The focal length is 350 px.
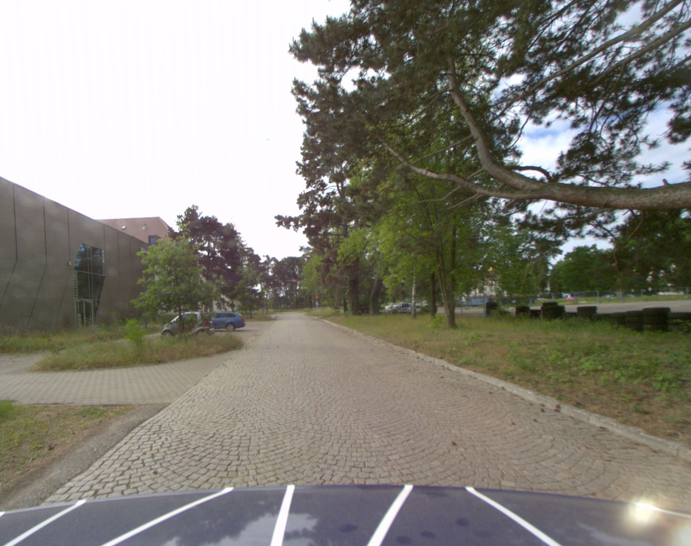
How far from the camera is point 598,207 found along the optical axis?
818cm

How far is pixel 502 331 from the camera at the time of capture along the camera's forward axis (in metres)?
14.1

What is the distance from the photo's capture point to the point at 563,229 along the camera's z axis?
43.9 feet

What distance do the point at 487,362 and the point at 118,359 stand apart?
33.7 ft

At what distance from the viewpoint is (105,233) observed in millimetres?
30640

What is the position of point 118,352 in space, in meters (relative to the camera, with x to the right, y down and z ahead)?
(-7.23, 2.49, 9.84)

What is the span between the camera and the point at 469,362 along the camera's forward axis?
8.84 metres

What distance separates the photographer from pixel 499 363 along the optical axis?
844 centimetres

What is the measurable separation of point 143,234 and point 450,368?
61.9 metres

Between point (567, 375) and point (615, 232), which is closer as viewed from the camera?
point (567, 375)

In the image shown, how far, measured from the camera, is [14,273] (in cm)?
1899

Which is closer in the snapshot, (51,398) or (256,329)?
(51,398)

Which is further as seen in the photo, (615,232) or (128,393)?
(615,232)

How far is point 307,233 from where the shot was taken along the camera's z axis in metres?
32.5

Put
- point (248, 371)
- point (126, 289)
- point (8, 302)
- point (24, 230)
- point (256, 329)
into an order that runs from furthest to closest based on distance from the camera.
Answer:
point (126, 289) → point (256, 329) → point (24, 230) → point (8, 302) → point (248, 371)

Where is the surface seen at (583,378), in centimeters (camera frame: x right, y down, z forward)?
(410, 189, 672)

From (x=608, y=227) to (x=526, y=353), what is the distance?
5687 millimetres

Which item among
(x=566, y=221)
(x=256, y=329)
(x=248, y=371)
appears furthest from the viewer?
(x=256, y=329)

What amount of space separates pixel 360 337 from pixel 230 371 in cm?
997

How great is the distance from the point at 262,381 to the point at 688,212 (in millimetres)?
8490

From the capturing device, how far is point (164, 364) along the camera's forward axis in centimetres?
991

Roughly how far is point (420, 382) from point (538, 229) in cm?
895

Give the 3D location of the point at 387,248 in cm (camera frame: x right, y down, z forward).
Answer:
(147, -89, 1420)
